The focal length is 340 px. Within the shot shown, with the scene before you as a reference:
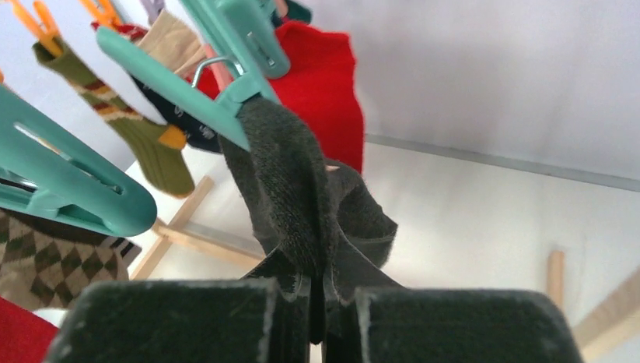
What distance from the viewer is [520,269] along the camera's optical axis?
16.67 inches

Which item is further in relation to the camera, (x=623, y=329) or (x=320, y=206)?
(x=623, y=329)

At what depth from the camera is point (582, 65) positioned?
38.5 cm

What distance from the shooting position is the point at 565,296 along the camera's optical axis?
0.39 m

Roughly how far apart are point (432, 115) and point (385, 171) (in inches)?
4.68

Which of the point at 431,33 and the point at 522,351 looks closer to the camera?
the point at 522,351

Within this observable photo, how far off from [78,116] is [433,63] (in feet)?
2.45

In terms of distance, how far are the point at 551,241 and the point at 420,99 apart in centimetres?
27.2

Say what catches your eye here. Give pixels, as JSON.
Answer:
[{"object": "teal clip", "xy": [183, 79]}, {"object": "dark sock", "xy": [299, 188]}]

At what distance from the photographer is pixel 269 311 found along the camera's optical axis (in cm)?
3.3

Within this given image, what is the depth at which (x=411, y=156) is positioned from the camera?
1.890 ft

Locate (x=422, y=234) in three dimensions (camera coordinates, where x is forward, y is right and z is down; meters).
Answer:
(0.487, 0.149, 0.076)

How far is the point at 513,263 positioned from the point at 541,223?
7.4 cm

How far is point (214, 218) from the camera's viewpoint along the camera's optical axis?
0.61 m

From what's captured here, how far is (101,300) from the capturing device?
0.03 metres

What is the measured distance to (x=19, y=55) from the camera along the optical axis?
0.63m

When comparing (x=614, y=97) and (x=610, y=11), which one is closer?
(x=610, y=11)

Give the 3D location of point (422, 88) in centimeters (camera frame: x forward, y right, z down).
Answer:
(51.4, 15.8, -14.3)
